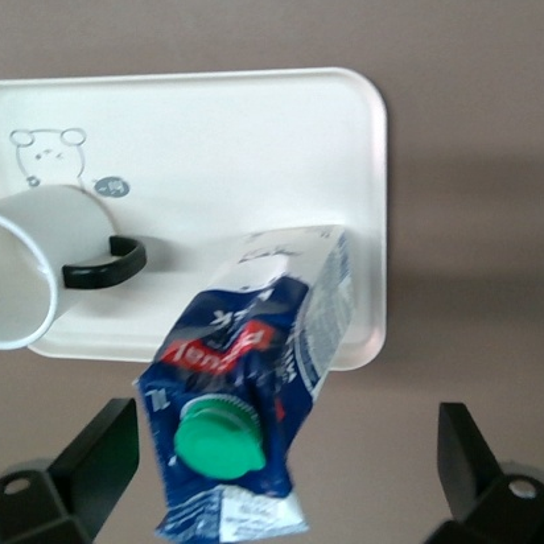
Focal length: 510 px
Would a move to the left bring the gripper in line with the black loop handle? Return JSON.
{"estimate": true}
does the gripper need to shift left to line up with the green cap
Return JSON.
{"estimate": true}
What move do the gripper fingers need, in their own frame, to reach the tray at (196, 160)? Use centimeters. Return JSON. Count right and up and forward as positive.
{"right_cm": -8.0, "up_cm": 8.5, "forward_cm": 20.9}
